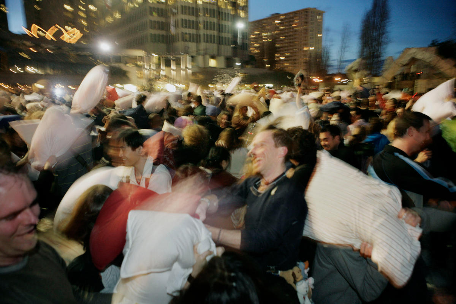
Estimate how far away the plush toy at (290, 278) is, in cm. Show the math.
Edges: (278, 273), (296, 288)
Physical size ≈ 18.0 cm
Size in pixels = √((296 - 278)² + (288 - 273)²) = 23 px
Focal length ≈ 250 px
Depth = focal length × physical size / size in pixels = 250 × 18.0 / 23 = 195.7 cm
